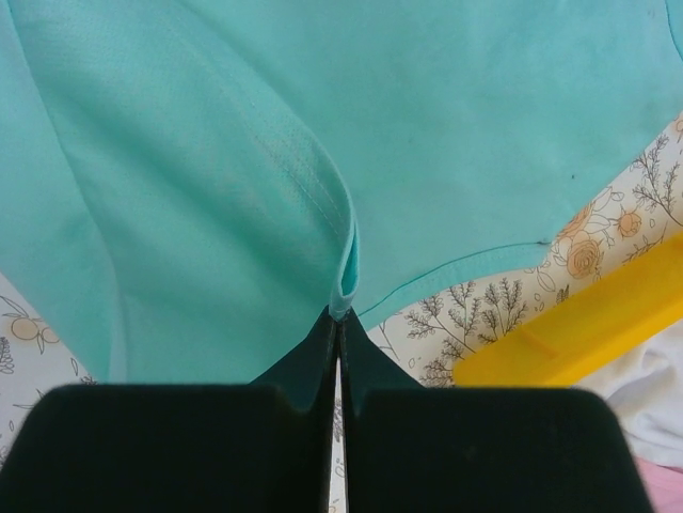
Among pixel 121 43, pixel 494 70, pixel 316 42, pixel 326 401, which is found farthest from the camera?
pixel 494 70

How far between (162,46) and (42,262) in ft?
0.351

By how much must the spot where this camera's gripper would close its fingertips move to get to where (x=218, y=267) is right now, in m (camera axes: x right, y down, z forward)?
(-0.057, -0.016, 0.049)

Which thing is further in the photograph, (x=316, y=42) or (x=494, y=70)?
(x=494, y=70)

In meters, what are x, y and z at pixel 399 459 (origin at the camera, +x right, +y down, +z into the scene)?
(0.004, 0.014, 0.030)

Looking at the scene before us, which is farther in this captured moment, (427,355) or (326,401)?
(427,355)

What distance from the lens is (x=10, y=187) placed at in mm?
172

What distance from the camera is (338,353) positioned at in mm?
105

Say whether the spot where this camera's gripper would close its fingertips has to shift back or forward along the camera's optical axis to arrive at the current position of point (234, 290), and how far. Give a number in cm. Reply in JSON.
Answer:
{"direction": "forward", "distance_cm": 5.3}

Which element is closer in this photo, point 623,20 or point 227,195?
point 227,195

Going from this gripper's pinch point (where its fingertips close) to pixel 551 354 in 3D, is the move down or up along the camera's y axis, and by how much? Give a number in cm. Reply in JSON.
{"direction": "down", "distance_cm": 3.2}

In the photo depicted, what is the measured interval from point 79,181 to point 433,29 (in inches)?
6.99

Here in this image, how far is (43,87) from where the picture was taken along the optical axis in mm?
169

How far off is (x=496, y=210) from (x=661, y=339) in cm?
13.0

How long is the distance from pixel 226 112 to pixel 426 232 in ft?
0.397

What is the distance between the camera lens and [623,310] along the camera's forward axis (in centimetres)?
23.7

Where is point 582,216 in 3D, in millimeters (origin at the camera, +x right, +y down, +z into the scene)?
(153, -28, 264)

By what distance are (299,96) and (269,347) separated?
0.123 meters

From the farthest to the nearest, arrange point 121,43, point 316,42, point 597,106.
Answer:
point 597,106 → point 316,42 → point 121,43

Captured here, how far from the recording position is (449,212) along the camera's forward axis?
0.769 ft

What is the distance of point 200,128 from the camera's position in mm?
180

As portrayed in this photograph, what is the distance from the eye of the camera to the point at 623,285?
0.857 ft

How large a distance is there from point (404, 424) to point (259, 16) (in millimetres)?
198

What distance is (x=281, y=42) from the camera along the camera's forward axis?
0.189m

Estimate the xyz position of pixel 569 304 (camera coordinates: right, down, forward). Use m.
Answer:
(0.148, 0.028, 0.271)

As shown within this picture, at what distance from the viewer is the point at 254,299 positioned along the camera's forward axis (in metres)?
0.205

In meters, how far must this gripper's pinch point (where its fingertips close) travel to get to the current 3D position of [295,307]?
0.060
